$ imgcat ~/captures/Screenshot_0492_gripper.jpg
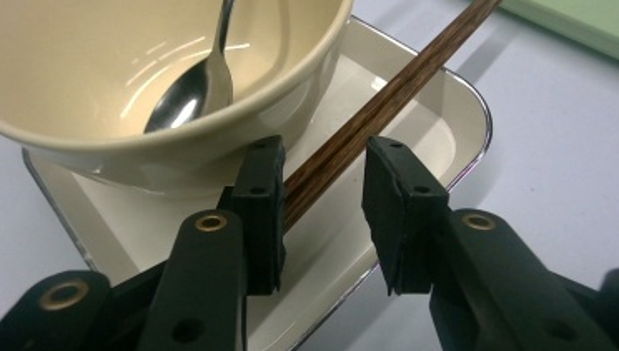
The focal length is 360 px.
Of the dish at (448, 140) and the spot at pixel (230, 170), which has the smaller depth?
The spot at pixel (230, 170).
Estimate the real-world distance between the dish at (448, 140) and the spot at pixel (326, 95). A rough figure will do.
Around 2 in.
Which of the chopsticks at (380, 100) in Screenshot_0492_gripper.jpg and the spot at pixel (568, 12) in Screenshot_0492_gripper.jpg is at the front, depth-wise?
The chopsticks at (380, 100) in Screenshot_0492_gripper.jpg.
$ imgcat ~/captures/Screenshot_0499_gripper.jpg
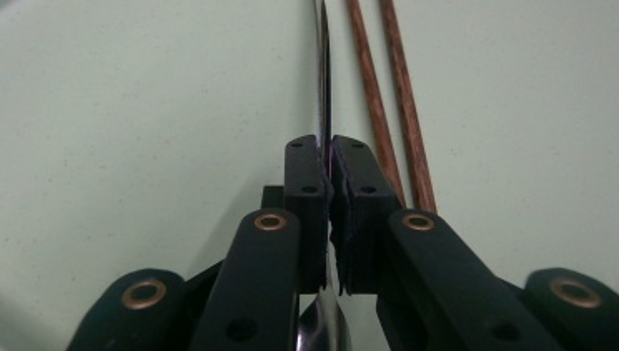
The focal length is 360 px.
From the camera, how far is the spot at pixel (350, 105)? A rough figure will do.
Around 6 in.
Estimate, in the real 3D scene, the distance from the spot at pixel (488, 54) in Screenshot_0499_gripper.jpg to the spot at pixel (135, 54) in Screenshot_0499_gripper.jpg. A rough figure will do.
Around 6 in.
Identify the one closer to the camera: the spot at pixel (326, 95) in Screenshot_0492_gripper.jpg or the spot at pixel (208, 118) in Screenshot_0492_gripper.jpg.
The spot at pixel (208, 118) in Screenshot_0492_gripper.jpg.
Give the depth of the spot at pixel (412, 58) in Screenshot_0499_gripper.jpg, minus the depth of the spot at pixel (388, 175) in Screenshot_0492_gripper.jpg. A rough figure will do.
3 in.
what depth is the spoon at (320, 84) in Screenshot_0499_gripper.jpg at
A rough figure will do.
Around 6 in.
